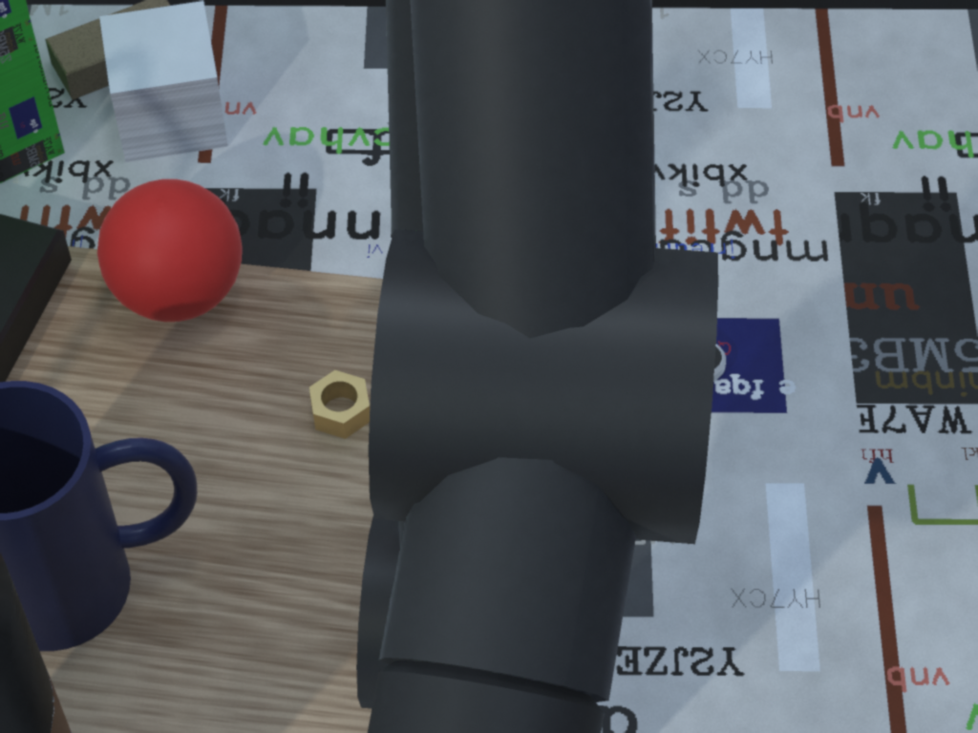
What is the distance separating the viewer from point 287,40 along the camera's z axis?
1116 mm

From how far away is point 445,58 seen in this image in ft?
1.494

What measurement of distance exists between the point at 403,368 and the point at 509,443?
0.029 m

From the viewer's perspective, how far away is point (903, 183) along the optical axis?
1060 millimetres

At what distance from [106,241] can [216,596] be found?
173 mm

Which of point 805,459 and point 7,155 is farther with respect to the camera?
point 7,155

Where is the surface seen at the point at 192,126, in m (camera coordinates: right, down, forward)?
(-0.147, -0.119, 1.057)

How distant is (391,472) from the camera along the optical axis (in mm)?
478

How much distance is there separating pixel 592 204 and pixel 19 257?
0.592 m

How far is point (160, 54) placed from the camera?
1.041 m

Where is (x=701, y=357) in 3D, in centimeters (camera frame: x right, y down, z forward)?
(4.6, -0.2, 46.7)

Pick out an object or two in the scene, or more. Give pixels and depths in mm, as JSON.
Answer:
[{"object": "nut", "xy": [340, 389], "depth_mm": 984}, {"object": "mug", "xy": [77, 523], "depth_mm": 851}]

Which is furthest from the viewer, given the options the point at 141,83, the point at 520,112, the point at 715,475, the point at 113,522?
the point at 141,83

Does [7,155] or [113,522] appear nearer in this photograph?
[113,522]

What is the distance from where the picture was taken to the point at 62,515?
838 mm

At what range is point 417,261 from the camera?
480 millimetres

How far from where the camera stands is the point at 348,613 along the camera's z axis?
92.6 cm

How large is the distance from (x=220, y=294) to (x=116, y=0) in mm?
1402
